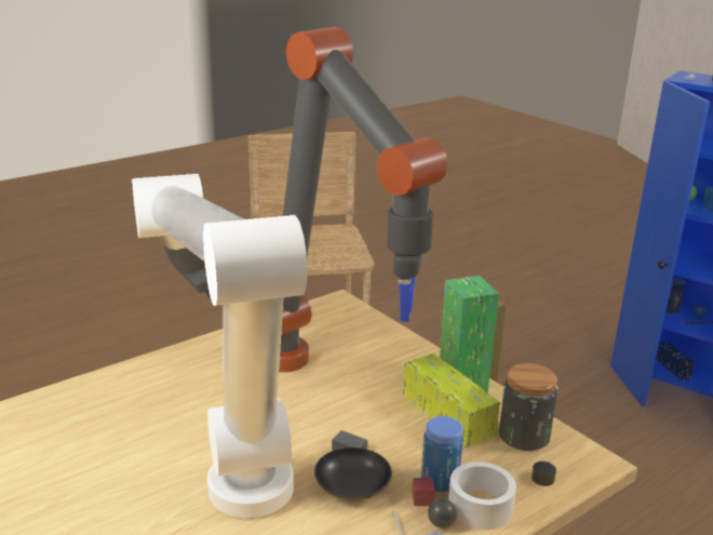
Which is the closer of the two, the box near (469, 328) or pixel (562, 505)?
pixel (562, 505)
Which is the closer of the two, pixel (413, 346) or pixel (190, 235)?
pixel (190, 235)
Which is the closer of the two, pixel (287, 371) or the cylinder near (543, 473)?
the cylinder near (543, 473)
Which is the closer of the two, pixel (696, 114) or the ball near (442, 513)?
the ball near (442, 513)
How far is pixel (363, 470) from me, looking through this camera?
approximately 1.32 meters
I want to know how far pixel (455, 497) is from the camera.
approximately 1.22 meters
